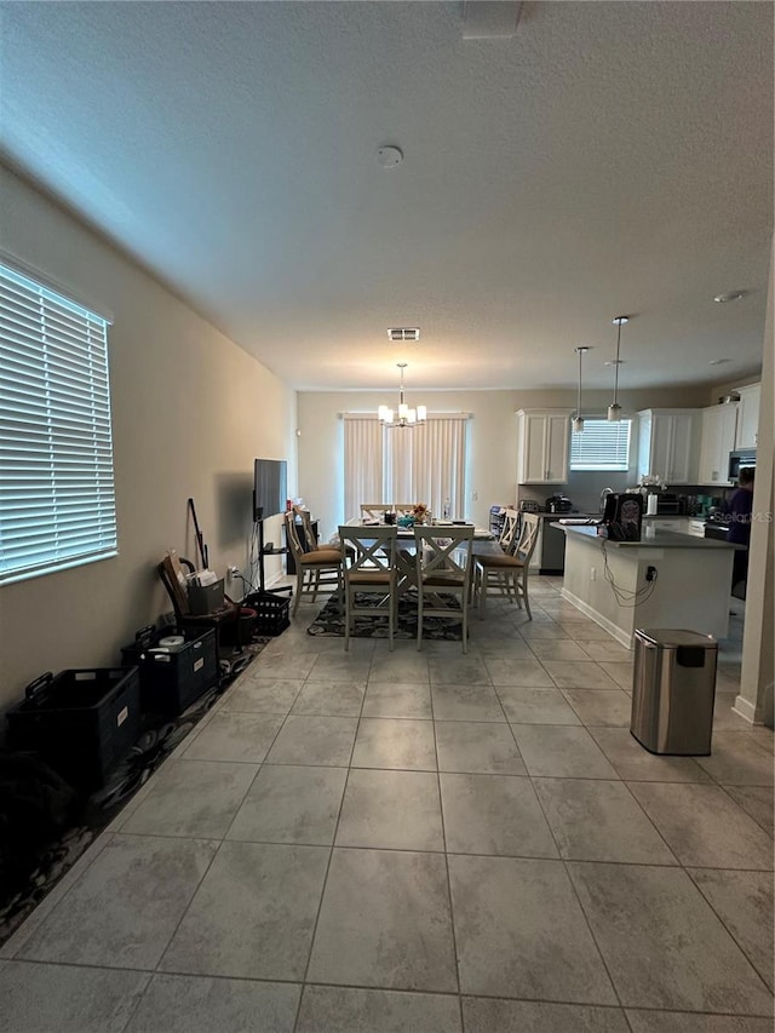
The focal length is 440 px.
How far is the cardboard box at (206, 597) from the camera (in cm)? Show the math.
Opposite edges: (195, 581), (195, 616)
True size ~ 25.4 cm
Size in the image = 616 - 581 = 35 px
Depth = focal length * true size / size in the image = 440 * 25.4 / 35 = 319.3 cm
